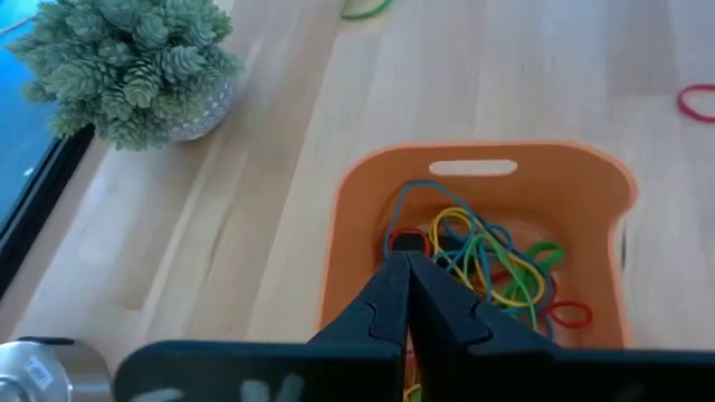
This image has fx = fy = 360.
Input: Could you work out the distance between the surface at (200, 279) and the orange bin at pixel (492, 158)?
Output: My estimate is 22.7 centimeters.
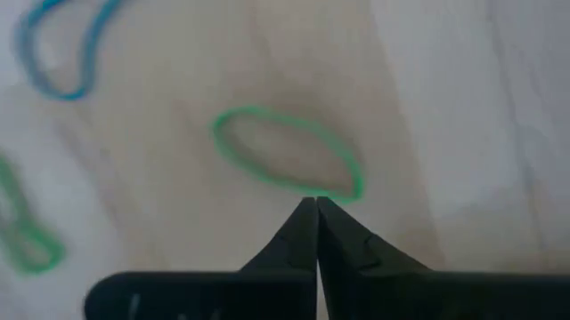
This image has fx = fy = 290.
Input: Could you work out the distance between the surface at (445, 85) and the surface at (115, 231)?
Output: My estimate is 17.9 centimeters.
